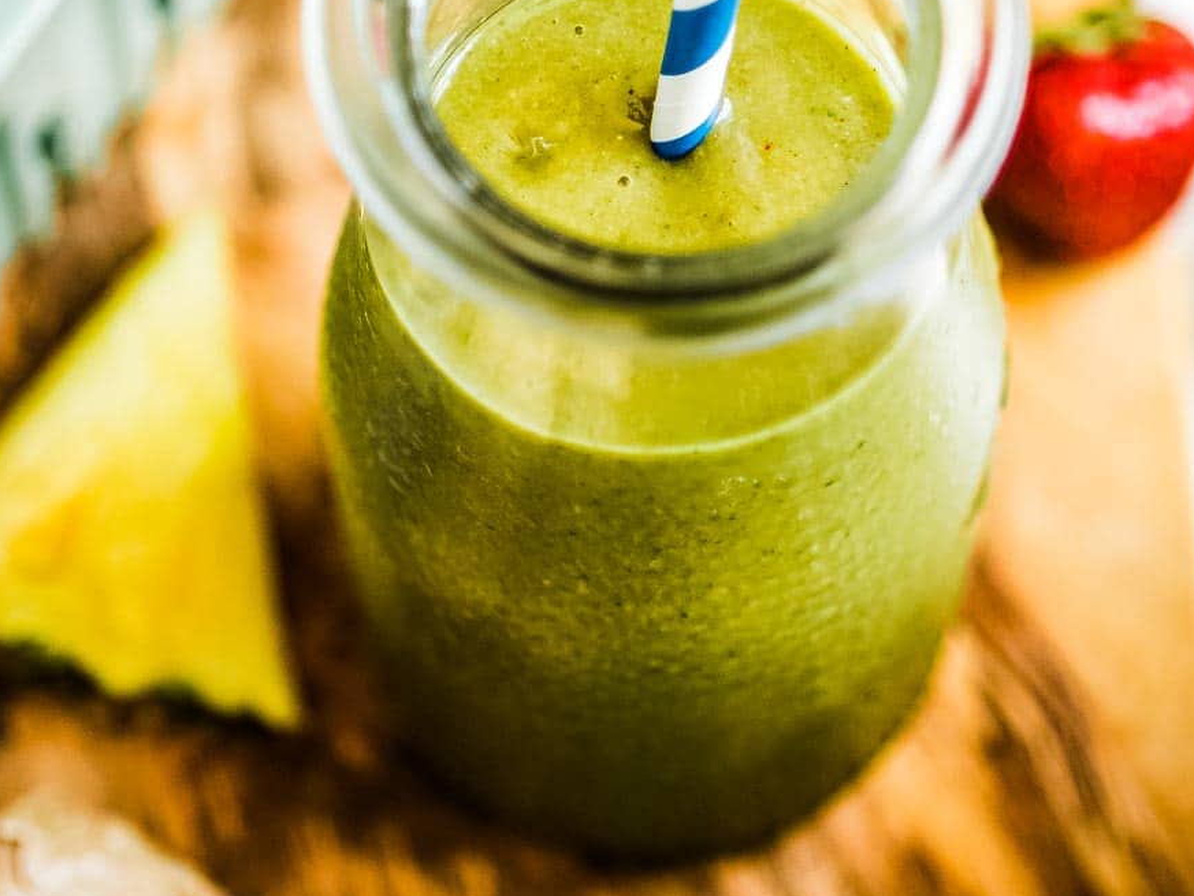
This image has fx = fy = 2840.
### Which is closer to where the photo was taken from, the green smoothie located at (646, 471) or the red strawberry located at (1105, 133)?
the green smoothie

